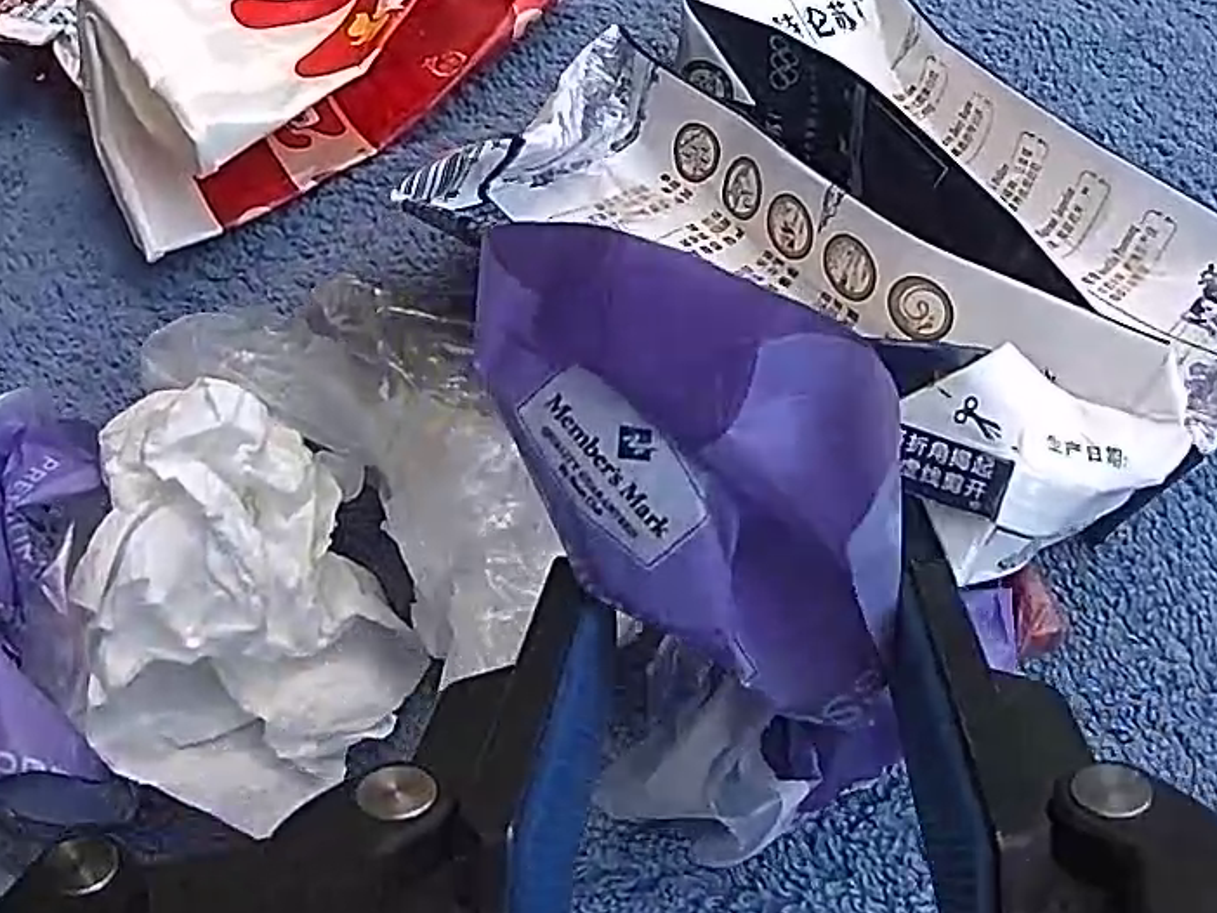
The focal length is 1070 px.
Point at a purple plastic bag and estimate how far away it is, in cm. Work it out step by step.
Position in the image: (703, 431)
Endpoints: (568, 558), (898, 399)
Size in pixels = sqrt((898 - 568)^2 + (558 - 399)^2) = 366 px
Actual size ≈ 3.6 cm
Distance from the camera = focal length * actual size / size in pixels = 1070 * 3.6 / 366 = 10.5 cm
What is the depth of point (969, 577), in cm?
12.5
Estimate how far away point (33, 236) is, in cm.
21.1
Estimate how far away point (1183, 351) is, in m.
0.169
